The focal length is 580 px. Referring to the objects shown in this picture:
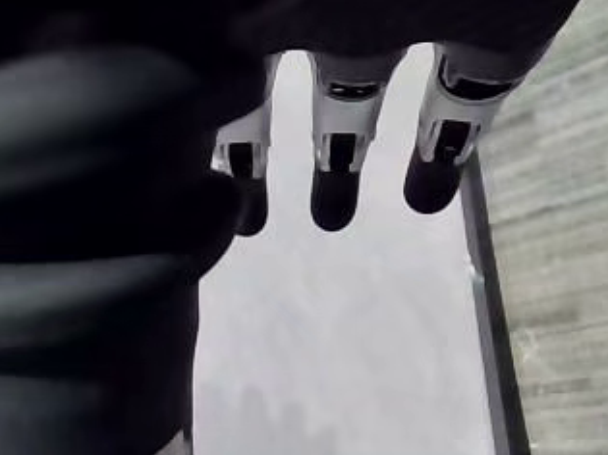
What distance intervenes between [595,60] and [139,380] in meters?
0.789

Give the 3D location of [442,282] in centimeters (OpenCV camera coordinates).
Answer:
(14.9, 6.0, 64.0)

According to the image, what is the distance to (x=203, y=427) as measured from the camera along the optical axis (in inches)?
11.13

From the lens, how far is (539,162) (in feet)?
2.394

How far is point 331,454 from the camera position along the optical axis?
36.5 cm

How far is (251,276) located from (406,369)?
0.206 metres

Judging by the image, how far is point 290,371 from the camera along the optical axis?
0.360 m

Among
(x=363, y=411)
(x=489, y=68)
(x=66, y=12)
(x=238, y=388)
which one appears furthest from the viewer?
(x=363, y=411)

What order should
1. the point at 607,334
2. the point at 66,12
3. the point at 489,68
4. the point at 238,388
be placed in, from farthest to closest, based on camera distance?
1. the point at 607,334
2. the point at 238,388
3. the point at 489,68
4. the point at 66,12

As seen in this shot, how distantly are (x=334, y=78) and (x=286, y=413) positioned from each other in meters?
0.247

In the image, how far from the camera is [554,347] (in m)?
0.637

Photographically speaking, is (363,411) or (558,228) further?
(558,228)

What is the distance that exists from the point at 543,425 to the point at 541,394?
0.108 ft

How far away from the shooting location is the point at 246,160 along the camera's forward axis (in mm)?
159

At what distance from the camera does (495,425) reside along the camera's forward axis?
1.994ft

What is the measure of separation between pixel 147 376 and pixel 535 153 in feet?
2.443

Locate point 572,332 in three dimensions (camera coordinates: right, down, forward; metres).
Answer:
(0.284, 0.113, 0.634)

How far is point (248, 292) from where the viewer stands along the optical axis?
35.1 centimetres

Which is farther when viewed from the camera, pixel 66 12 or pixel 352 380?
pixel 352 380

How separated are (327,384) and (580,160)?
0.461 metres

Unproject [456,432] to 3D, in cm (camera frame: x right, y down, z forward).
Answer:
(14.8, 19.8, 54.9)

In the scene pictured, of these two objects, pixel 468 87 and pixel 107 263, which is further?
pixel 468 87

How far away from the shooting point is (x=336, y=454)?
0.371 meters
